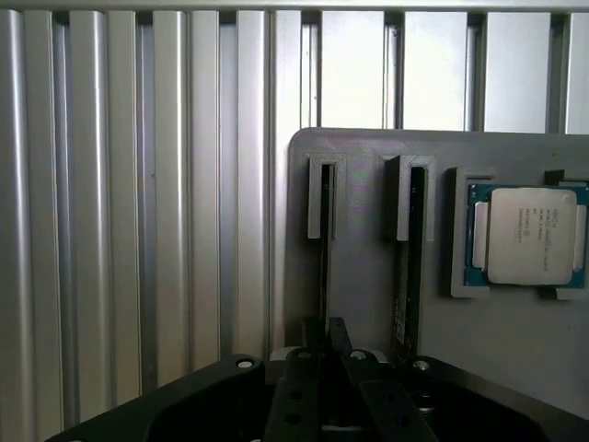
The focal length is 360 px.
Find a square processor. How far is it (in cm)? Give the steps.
Location: (526, 230)
Endpoints: (525, 284), (528, 187)
Size in the image = √((528 − 525)² + (284 − 187)²) = 97 px
Physical size ≈ 4.2 cm
Depth = focal length × physical size ÷ size in the image = 360 × 4.2 ÷ 97 = 15.6 cm
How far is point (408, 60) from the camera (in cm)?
17.3
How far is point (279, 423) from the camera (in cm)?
7.5
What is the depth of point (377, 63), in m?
0.17
